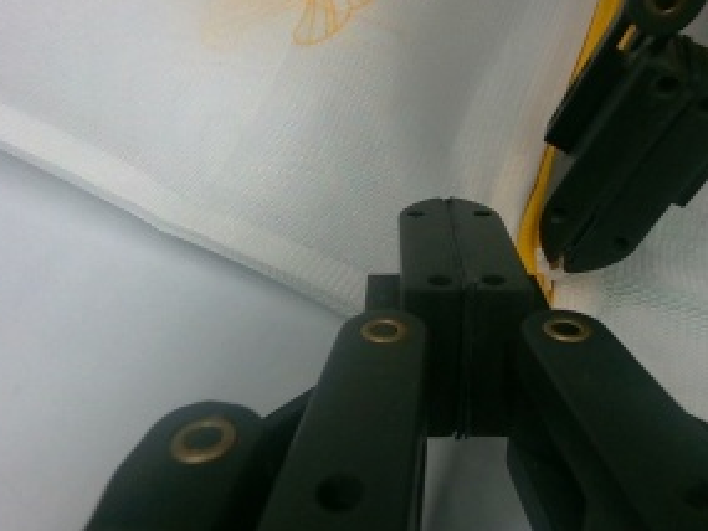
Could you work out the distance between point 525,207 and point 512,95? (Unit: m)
0.039 m.

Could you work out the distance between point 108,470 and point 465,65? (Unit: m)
0.116 m.

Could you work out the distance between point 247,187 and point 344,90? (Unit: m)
0.034 m.

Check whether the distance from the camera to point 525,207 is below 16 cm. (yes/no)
Yes.

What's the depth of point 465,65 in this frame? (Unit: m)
0.132 m.

